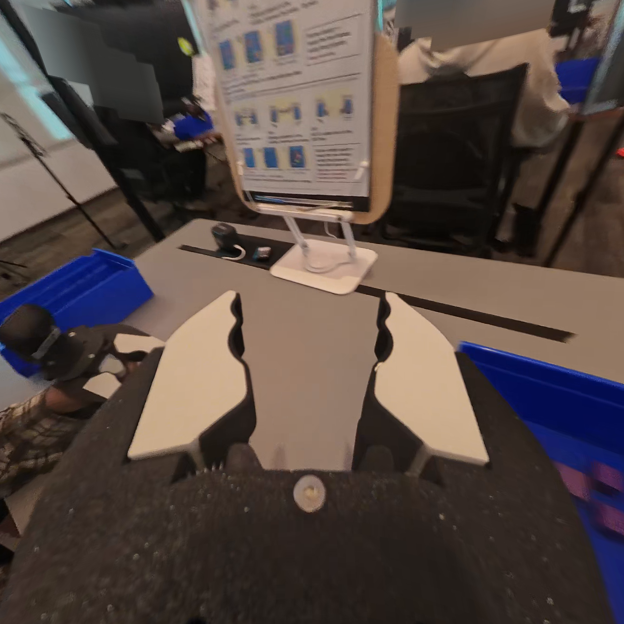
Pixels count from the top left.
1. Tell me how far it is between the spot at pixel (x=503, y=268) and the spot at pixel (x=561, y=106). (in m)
Straight line: 0.789 m.
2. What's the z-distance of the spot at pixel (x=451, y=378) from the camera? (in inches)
That's 3.1 in.
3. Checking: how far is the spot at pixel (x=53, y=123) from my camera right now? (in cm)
Roughly 376.1 cm from the viewpoint.
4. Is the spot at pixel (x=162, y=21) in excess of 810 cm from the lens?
no
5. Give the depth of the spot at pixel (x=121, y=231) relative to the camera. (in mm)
Looks like 3148 mm.
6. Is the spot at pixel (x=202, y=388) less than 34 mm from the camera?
no
